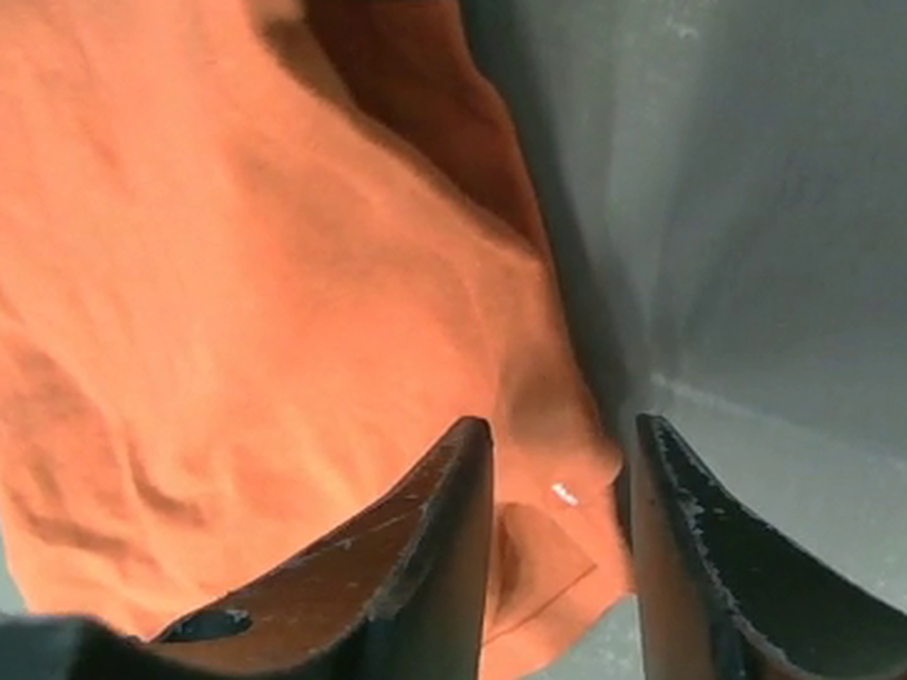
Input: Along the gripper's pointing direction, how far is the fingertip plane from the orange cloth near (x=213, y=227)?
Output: About 1.3 inches.
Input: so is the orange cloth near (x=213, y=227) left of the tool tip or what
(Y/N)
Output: Y.
